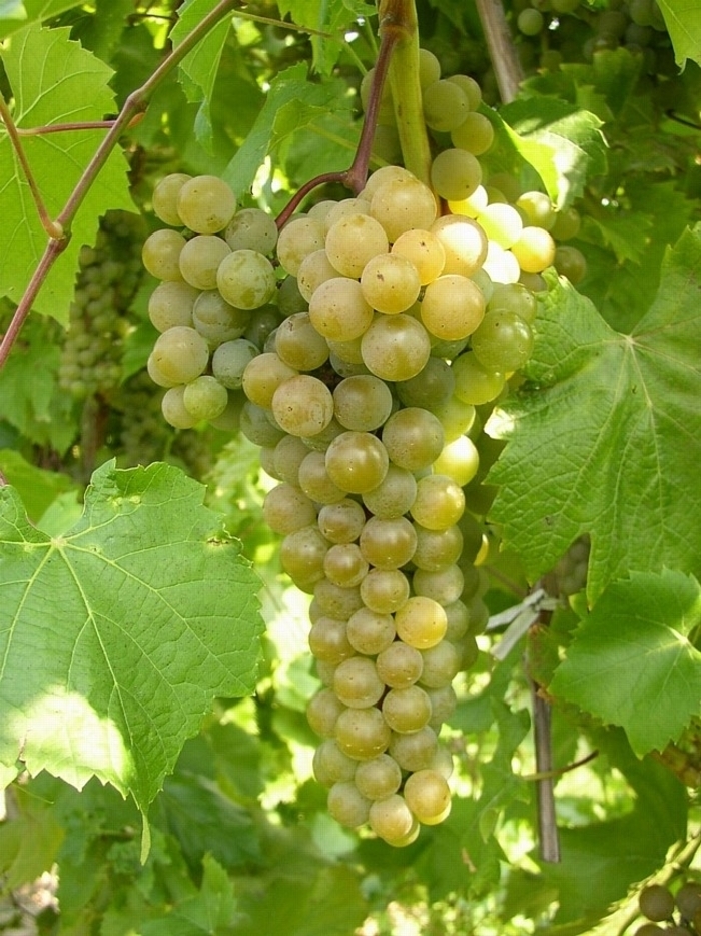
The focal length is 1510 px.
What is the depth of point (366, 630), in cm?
33.0
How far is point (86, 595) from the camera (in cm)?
31.6
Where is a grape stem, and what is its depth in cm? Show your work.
Location: (364, 142)
Edges: (279, 228), (398, 34)
Apparent size = √((398 - 279)² + (228 - 34)²) = 228 px
Actual size ≈ 5.0 cm
Depth = focal length × actual size / apparent size = 1510 × 5.0 / 228 = 33.1 cm
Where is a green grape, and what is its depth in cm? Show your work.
Location: (396, 347)
Edges: (362, 353), (430, 340)
Apparent size = √((430 - 362)² + (353 - 340)²) = 69 px
Actual size ≈ 1.4 cm
Depth = focal length × actual size / apparent size = 1510 × 1.4 / 69 = 30.6 cm
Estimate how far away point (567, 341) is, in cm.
34.9
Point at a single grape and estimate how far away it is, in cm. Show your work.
Location: (205, 204)
Edges: (187, 181), (223, 228)
Apparent size = √((223 - 187)² + (228 - 181)²) = 59 px
Actual size ≈ 1.3 cm
Depth = focal length × actual size / apparent size = 1510 × 1.3 / 59 = 33.3 cm
